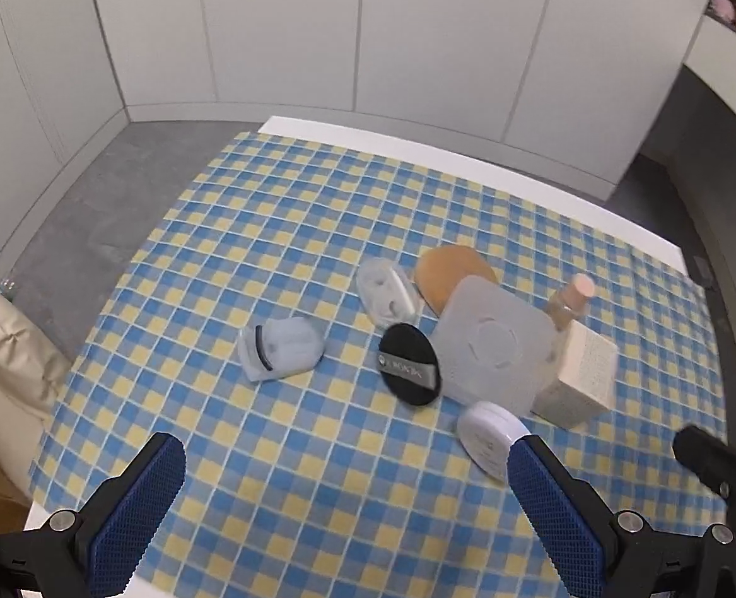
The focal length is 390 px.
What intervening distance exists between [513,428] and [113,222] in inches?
44.15

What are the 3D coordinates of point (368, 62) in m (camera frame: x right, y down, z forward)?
(0.010, -0.682, 0.969)

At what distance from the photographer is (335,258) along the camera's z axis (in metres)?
0.309

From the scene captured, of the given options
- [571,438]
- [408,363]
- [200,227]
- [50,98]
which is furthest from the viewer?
[50,98]

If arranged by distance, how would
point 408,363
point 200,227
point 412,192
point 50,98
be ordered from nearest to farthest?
point 408,363, point 200,227, point 412,192, point 50,98

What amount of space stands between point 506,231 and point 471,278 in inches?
4.64

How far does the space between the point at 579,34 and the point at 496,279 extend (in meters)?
0.939

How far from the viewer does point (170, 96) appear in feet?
3.664

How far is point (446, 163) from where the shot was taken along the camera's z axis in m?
0.396

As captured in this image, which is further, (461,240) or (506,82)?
(506,82)

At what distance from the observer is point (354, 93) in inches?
41.71

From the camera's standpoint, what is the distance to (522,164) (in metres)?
1.147

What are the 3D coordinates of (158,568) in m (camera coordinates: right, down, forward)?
(-0.127, 0.164, 0.169)

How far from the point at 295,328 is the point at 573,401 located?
19.0 centimetres

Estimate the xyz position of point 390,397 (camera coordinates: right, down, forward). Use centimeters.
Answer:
(1.5, 6.5, 25.0)

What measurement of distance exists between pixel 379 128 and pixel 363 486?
1151 mm

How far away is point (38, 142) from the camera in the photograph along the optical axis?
2.605 feet

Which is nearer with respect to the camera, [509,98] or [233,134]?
[509,98]

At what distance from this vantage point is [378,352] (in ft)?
0.811

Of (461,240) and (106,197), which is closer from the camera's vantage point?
(461,240)

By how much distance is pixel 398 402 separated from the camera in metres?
0.249

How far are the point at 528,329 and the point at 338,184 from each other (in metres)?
0.219

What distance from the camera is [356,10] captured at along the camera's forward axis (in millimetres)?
831
